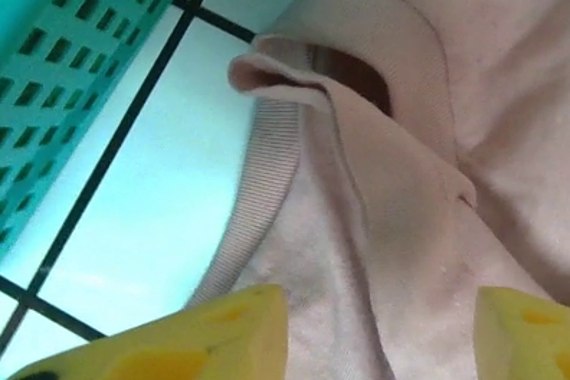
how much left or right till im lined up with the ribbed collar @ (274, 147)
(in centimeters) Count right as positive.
-3.1
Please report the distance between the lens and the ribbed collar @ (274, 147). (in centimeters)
17.3
